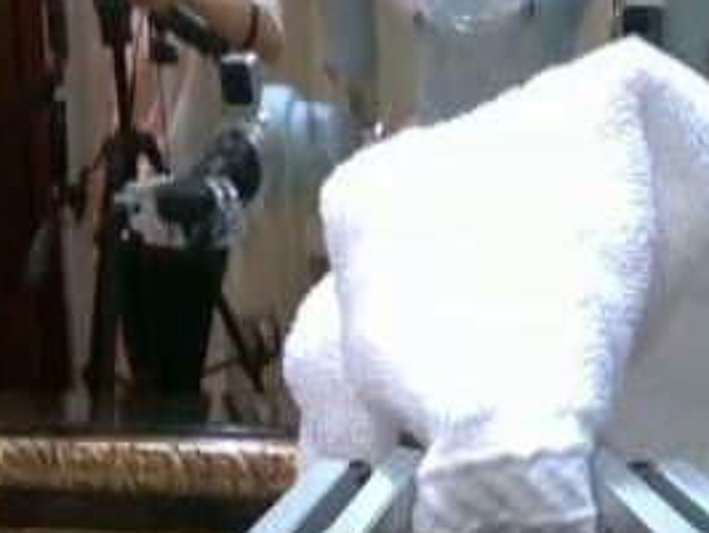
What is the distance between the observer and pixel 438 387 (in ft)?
0.53

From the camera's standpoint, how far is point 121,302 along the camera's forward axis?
167.2 centimetres

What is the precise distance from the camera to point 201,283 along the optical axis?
1676mm

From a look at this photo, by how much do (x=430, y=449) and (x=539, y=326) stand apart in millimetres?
27

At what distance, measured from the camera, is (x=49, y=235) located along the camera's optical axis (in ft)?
5.34

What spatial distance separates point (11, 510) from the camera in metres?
0.56

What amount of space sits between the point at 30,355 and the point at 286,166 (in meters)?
1.17

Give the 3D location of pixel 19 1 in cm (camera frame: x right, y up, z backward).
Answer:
(-68.6, 41.4, -183.1)

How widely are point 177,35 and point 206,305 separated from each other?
0.39 meters

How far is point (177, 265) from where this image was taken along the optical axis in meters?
1.65

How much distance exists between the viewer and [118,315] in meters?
1.68

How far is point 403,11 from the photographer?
39.80 inches

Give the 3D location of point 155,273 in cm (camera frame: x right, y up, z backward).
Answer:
(-36.0, -0.6, -164.7)

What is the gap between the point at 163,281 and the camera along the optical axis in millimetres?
1650

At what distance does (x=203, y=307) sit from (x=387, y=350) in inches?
60.66

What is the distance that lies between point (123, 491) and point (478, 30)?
59.0 centimetres

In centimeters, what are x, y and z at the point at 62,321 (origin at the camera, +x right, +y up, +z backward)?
(-61.8, -8.3, -193.8)
